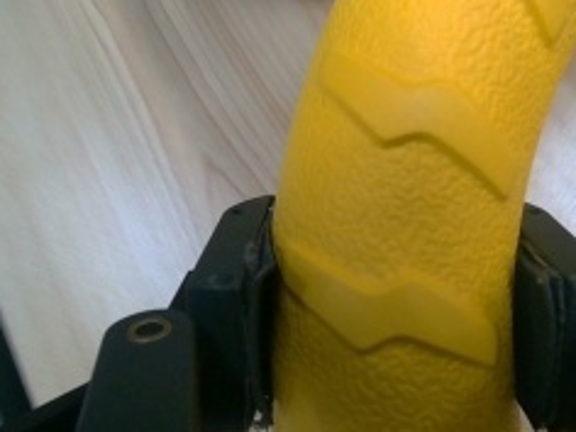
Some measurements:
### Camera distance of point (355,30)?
About 7.0 cm

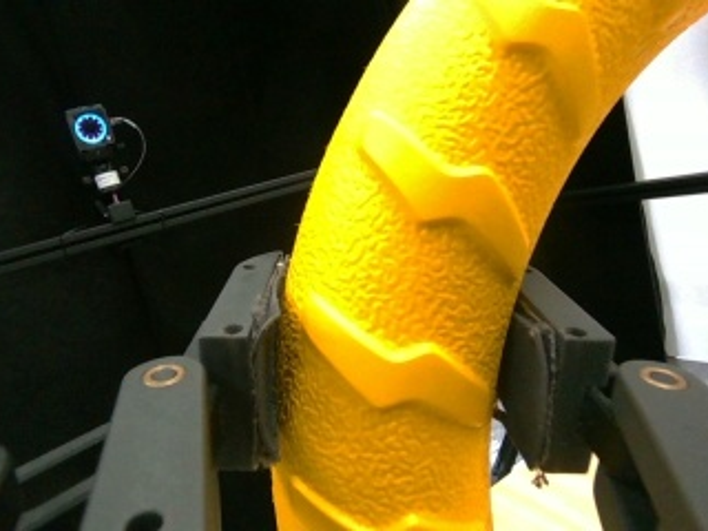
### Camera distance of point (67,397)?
About 100.1 cm

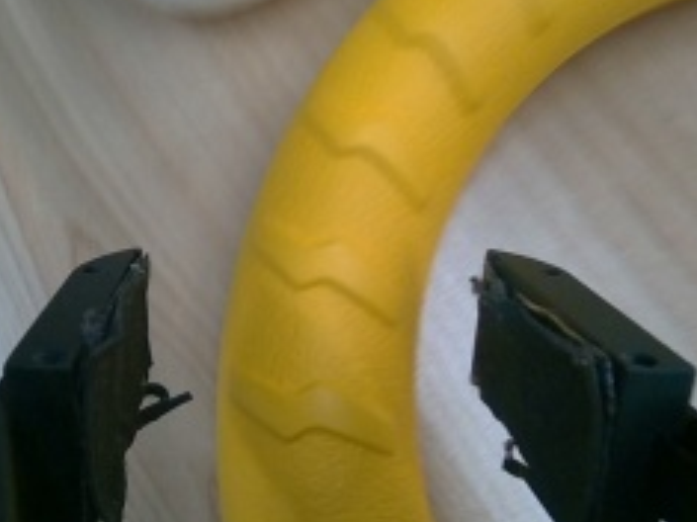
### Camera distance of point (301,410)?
About 11.6 cm

